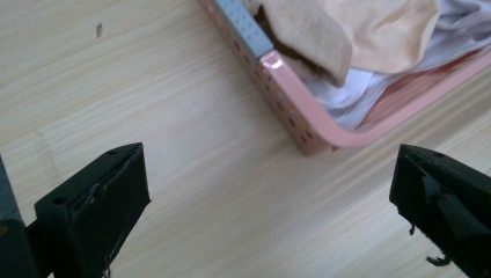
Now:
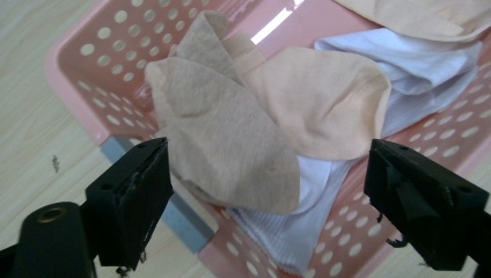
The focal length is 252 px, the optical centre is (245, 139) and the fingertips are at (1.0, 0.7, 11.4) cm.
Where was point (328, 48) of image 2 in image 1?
out of view
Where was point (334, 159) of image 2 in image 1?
[375, 70]
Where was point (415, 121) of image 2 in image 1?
[452, 59]
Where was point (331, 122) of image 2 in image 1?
[379, 35]
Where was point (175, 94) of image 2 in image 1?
out of view
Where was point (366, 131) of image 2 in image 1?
[409, 54]
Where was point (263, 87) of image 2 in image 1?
[321, 0]
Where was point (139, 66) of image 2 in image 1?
out of view
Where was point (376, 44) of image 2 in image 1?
out of view
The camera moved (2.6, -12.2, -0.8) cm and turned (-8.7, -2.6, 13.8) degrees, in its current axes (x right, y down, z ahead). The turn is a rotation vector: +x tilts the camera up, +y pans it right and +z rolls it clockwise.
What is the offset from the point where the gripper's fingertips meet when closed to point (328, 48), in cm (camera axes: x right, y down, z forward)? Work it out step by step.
Match in image 1: out of view, so can't triangulate
Depth by eye ≈ 20.3 cm
Right of the camera = (x - centre x) * depth / focal length = (328 - 245) * 20.3 / 252 = 6.7 cm
Down from the camera = (y - centre y) * depth / focal length = (48 - 139) * 20.3 / 252 = -7.3 cm
Offset = (right, down, depth) - fingertips = (6.7, -7.3, 20.3) - (1.0, 0.7, 11.4) = (5.7, -8.0, 8.9) cm
Between the fingers? no
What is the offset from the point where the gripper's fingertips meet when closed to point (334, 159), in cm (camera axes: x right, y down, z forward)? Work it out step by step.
Match in image 1: (375, 70)
Lens distortion: small
Without the rotation = (375, 70) rotated by (8.7, 2.6, -13.8) degrees = (372, -9)
Disparity in y = -9 - 159 = -168 px
Pixels from centre = -9 - 139 = -148 px
Depth = (focal length * move down - pixels from centre * move ahead) / disparity = (252 * (-12.2) - (-148) * (-0.8)) / (-168) = (-3074.4 - 118.4) / (-168) = -3192.8 / (-168) = 19.0 cm
Right of the camera = (x - centre x) * depth / focal length = (334 - 245) * 19.0 / 252 = 6.7 cm
Down from the camera = (y - centre y) * depth / focal length = (159 - 139) * 19.0 / 252 = 1.5 cm
Offset = (right, down, depth) - fingertips = (6.7, 1.5, 19.0) - (1.0, 0.7, 11.4) = (5.7, 0.8, 7.6) cm
Between the fingers? no
